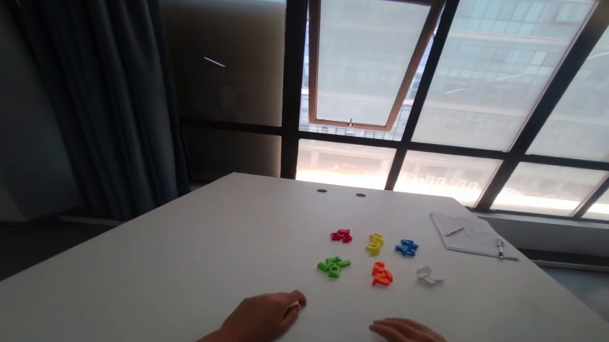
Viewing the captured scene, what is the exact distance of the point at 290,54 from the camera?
5.023 ft

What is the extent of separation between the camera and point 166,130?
5.708 ft

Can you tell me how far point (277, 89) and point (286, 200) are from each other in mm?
1138

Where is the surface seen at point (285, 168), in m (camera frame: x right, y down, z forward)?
(-0.141, -0.018, 1.828)

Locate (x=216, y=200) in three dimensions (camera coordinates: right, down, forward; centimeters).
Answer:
(-32.5, 15.0, 88.8)

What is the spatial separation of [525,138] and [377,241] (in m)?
1.690

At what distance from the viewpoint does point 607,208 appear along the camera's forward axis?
5.189ft

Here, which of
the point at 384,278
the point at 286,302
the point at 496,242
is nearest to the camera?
the point at 286,302

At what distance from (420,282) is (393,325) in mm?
222

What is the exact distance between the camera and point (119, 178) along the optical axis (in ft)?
5.940

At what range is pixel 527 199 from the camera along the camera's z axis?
5.598 feet

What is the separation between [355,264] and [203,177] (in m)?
1.816

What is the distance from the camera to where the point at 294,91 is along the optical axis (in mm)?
1591

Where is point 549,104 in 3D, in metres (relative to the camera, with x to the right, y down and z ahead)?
(1.570, -0.579, 1.344)

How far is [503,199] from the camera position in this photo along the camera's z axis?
1.680 m

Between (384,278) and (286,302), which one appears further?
(384,278)

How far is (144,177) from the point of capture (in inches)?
72.58

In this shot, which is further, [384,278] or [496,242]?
[496,242]

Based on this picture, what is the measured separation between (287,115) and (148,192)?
4.313ft

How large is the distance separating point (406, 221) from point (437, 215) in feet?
0.595

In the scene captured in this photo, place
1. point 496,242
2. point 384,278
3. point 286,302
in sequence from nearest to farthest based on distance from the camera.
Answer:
point 286,302
point 384,278
point 496,242

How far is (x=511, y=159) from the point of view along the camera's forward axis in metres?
1.537
